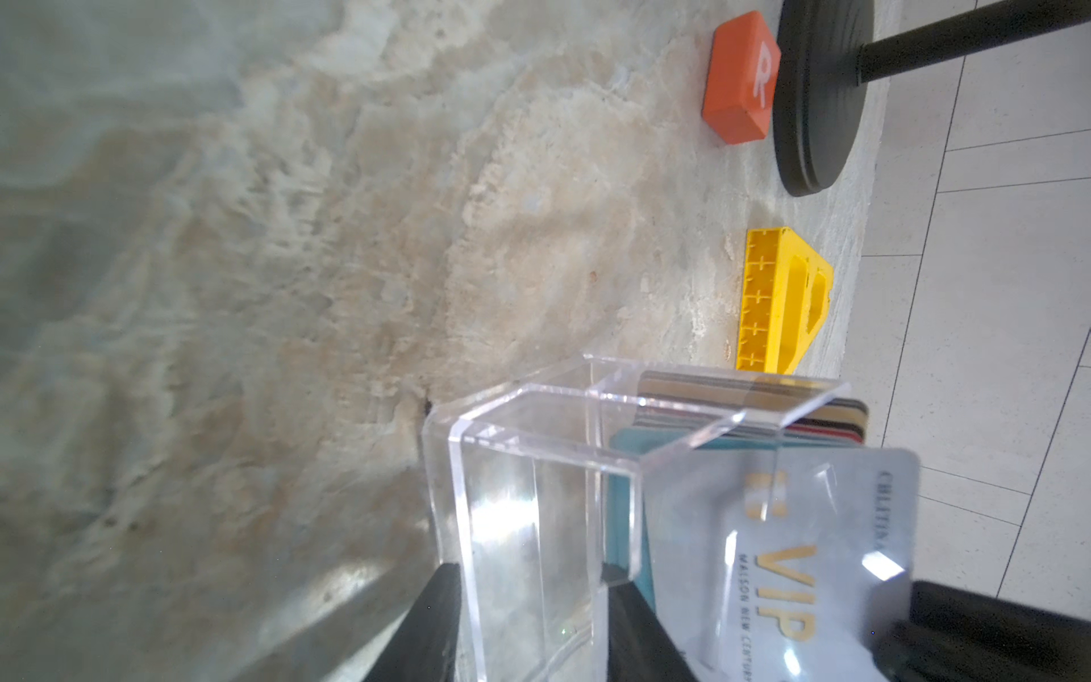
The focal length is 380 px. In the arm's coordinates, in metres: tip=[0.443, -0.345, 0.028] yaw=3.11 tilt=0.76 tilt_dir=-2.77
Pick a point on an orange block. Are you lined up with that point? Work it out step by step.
Orange block: pixel (744, 67)
Where the gripper would land, going straight down: (489, 549)
Error right in the picture ~ 0.130 m
Error up in the picture ~ 0.149 m
Picture right, in the arm's axes = (cos(yaw), sin(yaw)) = (cos(3.11), sin(3.11)) = (-1.000, 0.032)
Picture up, in the arm's axes = (-sin(yaw), cos(yaw)) = (-0.032, -1.000)
Move = error right * picture right + error up * picture up = 0.130 * (-1.000, 0.032) + 0.149 * (-0.032, -1.000) = (-0.135, -0.145) m
New position = tip + move = (0.443, -0.345) + (-0.135, -0.145) = (0.308, -0.490) m
Distance to move = sqrt((-0.135)**2 + (-0.145)**2) = 0.198 m
Lined up (within 0.02 m)? 0.198 >= 0.02, so no
